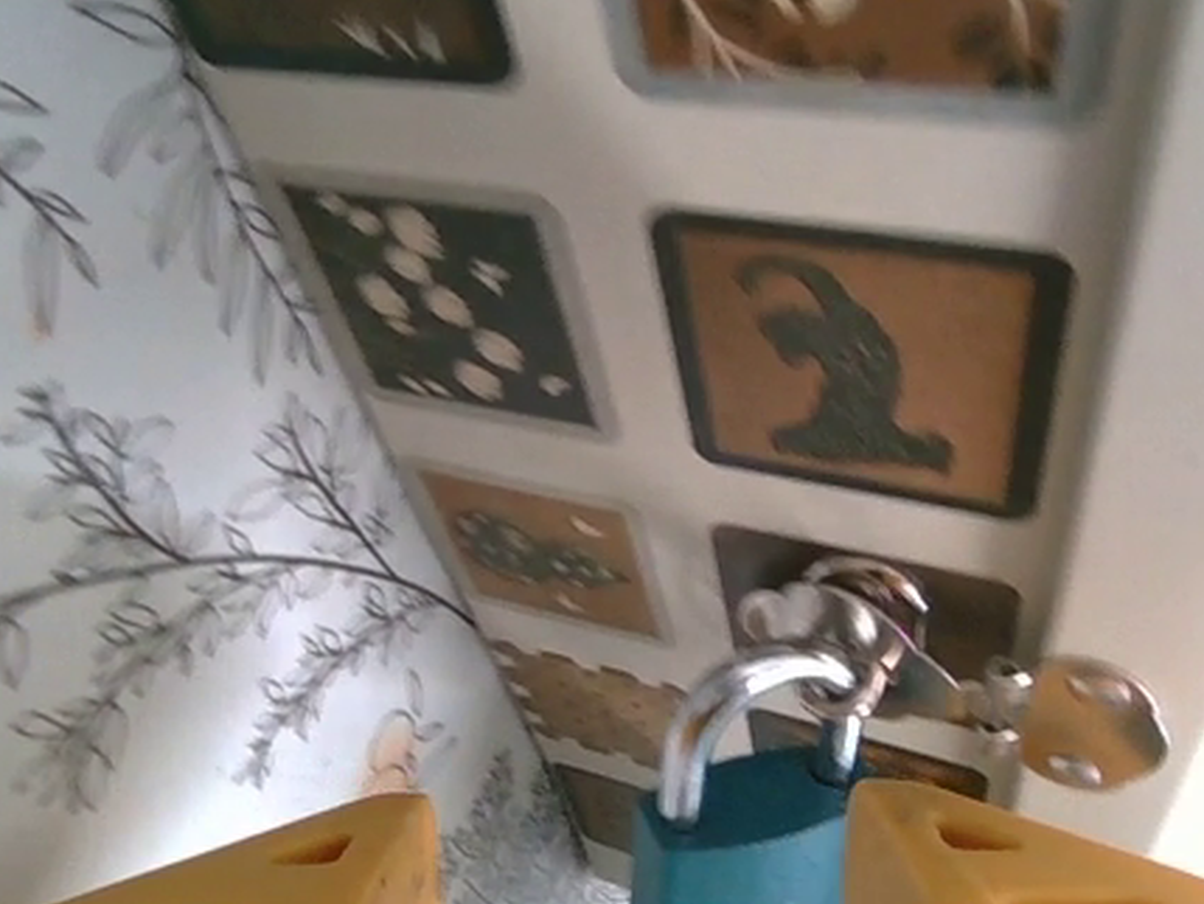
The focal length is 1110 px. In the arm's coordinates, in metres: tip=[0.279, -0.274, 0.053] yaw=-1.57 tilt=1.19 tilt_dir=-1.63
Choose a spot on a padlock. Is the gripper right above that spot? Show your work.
Padlock: pixel (736, 894)
Spot straight below the gripper: (250, 718)
Offset right in the image: about 0.012 m
Offset up in the image: about -0.019 m
Image right, in the arm's axes = (cos(yaw), sin(yaw)) = (cos(-1.57), sin(-1.57)) = (0.001, -1.000)
Image up, in the arm's axes = (-sin(yaw), cos(yaw)) = (1.000, 0.001)
Move = offset right * image right + offset up * image up = 0.012 * (0.001, -1.000) + (-0.019) * (1.000, 0.001) = (-0.019, -0.012) m
New position = tip + move = (0.279, -0.274) + (-0.019, -0.012) = (0.260, -0.286) m
Distance to move = sqrt((-0.019)^2 + (-0.012)^2) = 0.022 m
Lined up (within 0.02 m)? 0.022 >= 0.02, so no
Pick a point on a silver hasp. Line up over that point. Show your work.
Silver hasp: pixel (851, 613)
Spot straight below the gripper: (250, 718)
Offset right in the image: about 0.023 m
Offset up in the image: about 0.010 m
Image right, in the arm's axes = (cos(yaw), sin(yaw)) = (cos(-1.57), sin(-1.57)) = (0.001, -1.000)
Image up, in the arm's axes = (-sin(yaw), cos(yaw)) = (1.000, 0.001)
Move = offset right * image right + offset up * image up = 0.023 * (0.001, -1.000) + 0.010 * (1.000, 0.001) = (0.010, -0.023) m
New position = tip + move = (0.279, -0.274) + (0.010, -0.023) = (0.289, -0.297) m
Distance to move = sqrt(0.010^2 + (-0.023)^2) = 0.025 m
Lined up to begin with (within 0.02 m)? 0.025 >= 0.02, so no
